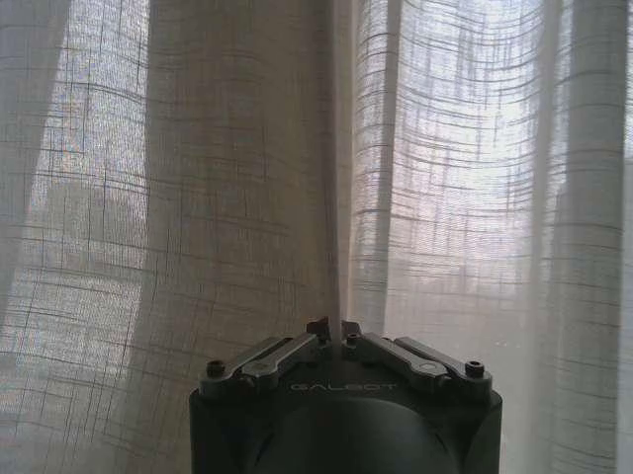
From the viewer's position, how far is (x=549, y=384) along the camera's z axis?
0.794ft
